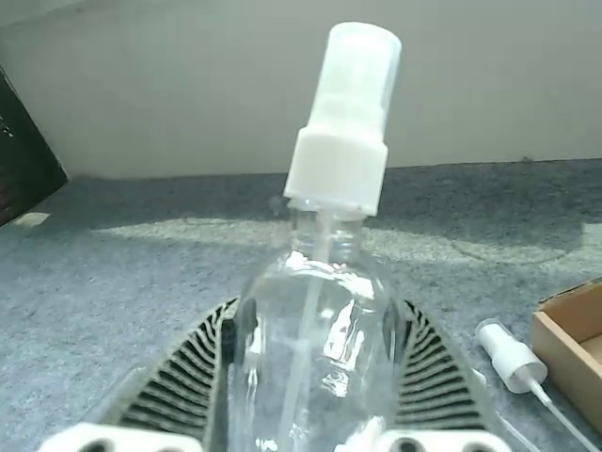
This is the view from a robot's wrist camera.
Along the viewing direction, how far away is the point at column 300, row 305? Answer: Around 9.5 cm.
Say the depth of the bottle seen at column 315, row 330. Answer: Around 9.4 cm.
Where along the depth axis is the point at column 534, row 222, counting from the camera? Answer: Around 34.0 cm.
